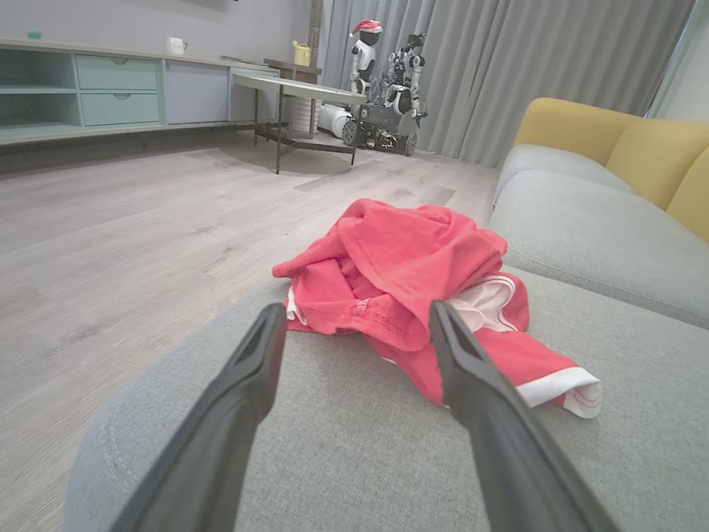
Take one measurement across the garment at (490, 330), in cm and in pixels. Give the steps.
Actual size: about 25.6 cm
Opposite edges: (316, 240), (599, 386)
Size in pixels = sqrt((599 - 316)^2 + (386 - 240)^2) = 318 px
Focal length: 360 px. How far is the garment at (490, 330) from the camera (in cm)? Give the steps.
Depth = focal length * actual size / size in pixels = 360 * 25.6 / 318 = 29.0 cm
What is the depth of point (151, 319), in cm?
86.5
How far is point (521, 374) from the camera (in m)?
0.246
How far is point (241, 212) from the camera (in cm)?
149.7
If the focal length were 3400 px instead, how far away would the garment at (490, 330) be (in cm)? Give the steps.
Depth = focal length * actual size / size in pixels = 3400 * 25.6 / 318 = 273.7 cm
